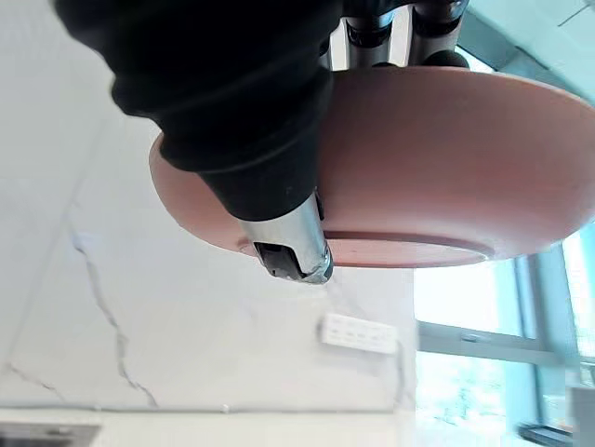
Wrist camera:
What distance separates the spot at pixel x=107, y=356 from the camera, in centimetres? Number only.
46.0
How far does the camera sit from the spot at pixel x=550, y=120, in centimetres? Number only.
7.0
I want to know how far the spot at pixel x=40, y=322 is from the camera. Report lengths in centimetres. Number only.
42.9
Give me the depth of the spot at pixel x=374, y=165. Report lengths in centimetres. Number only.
7.9
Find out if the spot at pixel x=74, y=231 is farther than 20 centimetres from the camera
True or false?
True.
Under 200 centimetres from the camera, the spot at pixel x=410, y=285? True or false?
True.
